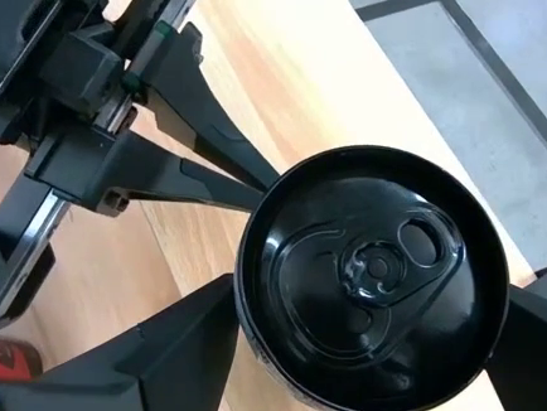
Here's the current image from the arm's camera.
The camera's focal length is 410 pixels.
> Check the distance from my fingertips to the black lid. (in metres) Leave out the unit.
0.024
